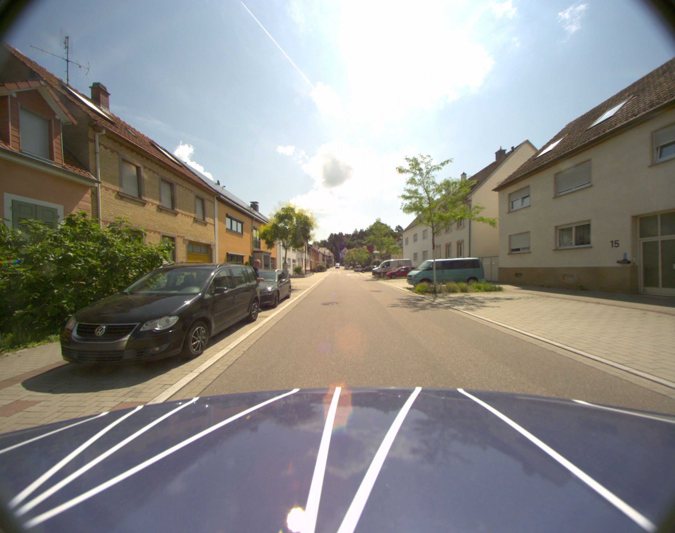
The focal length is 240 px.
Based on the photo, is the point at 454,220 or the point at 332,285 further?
the point at 332,285

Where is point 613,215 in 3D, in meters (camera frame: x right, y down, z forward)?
(11.81, -2.31, 10.21)

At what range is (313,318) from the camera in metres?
7.65

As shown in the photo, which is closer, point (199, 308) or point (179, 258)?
point (199, 308)

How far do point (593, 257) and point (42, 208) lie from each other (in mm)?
21195

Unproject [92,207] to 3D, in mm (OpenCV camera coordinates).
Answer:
(-9050, -2280, 8719)

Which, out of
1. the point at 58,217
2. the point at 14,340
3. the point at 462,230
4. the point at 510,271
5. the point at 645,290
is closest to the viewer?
the point at 14,340

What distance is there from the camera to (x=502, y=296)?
11.7 meters

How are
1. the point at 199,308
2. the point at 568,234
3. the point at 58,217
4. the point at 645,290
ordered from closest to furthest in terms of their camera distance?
1. the point at 199,308
2. the point at 58,217
3. the point at 645,290
4. the point at 568,234

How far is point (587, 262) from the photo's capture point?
37.0 ft

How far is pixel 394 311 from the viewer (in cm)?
880

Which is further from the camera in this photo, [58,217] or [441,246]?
[441,246]

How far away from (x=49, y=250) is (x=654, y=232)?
19.8 metres

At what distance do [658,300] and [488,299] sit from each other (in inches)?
215

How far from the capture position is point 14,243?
567 centimetres

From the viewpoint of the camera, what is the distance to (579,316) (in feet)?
23.4

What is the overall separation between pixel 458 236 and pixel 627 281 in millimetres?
14184

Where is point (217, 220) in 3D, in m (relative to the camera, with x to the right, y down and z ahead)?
(-8.80, -3.52, 17.17)

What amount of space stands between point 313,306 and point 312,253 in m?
58.6

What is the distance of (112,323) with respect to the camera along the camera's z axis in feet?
11.0

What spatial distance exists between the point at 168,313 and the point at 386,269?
2863cm

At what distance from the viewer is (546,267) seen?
1344cm

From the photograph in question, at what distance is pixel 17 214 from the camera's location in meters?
6.69
